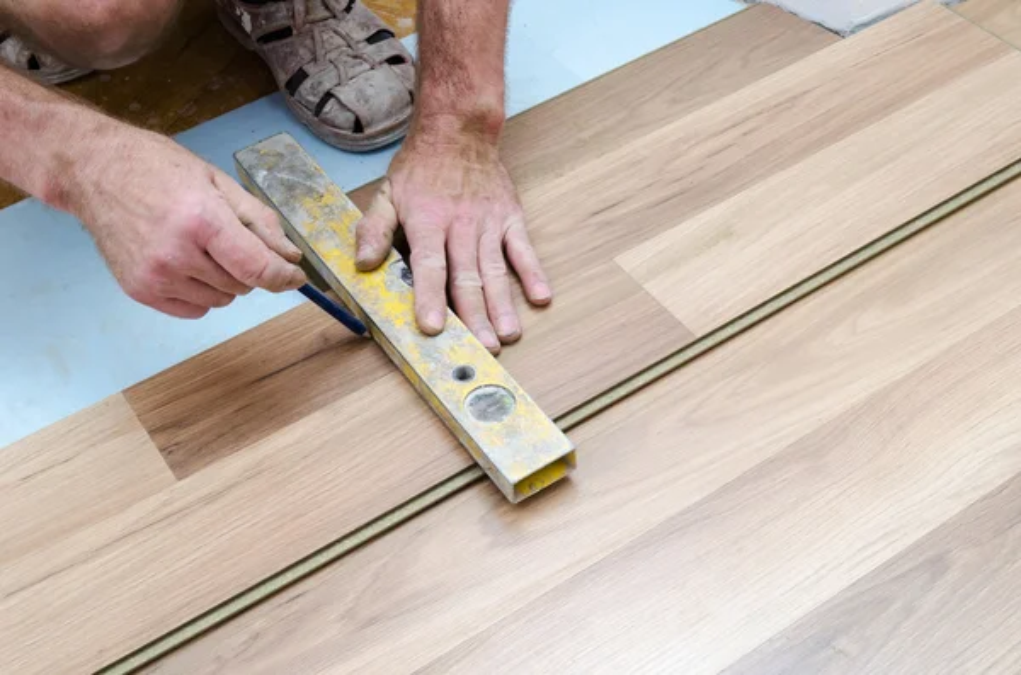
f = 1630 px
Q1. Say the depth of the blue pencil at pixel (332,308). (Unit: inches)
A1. 51.1

